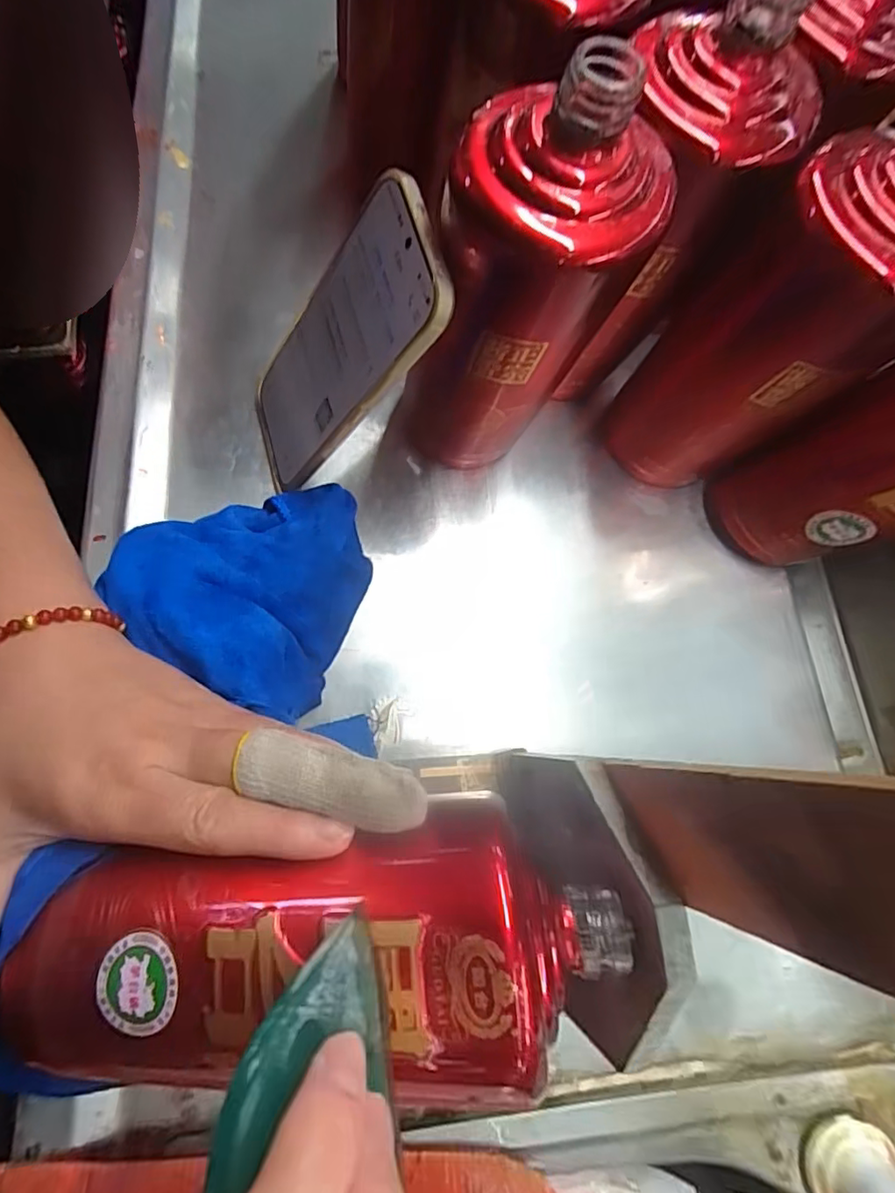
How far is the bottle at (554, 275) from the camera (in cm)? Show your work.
Endpoints: (644, 76), (404, 417)
Physical size ≈ 20.1 cm
Size in the image = sqrt((644 - 404)^2 + (417 - 76)^2) = 417 px
Focal length ≈ 560 px
Distance = focal length * physical size / size in the image = 560 * 20.1 / 417 = 27.0 cm
